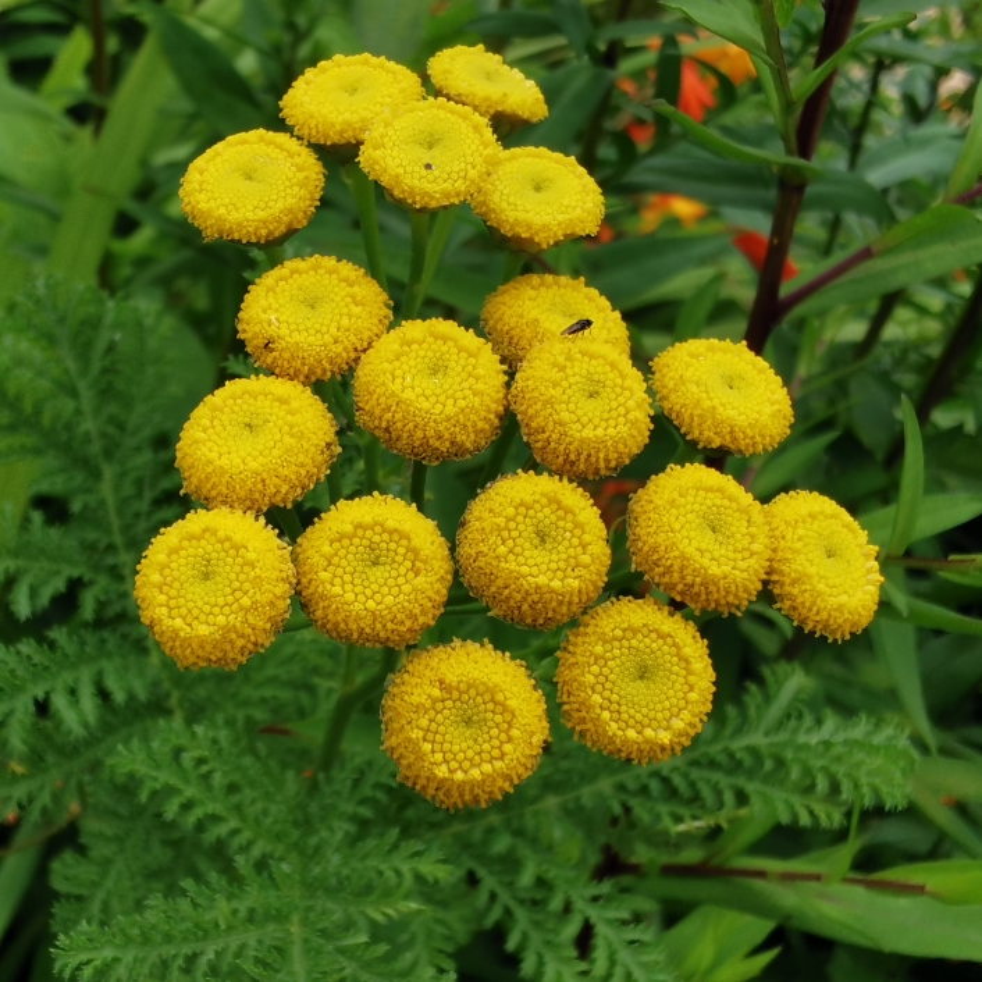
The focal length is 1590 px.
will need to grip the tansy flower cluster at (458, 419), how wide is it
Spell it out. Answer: Five centimetres
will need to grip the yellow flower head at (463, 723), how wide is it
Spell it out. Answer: One centimetre
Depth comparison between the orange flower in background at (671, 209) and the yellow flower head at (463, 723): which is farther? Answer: The orange flower in background
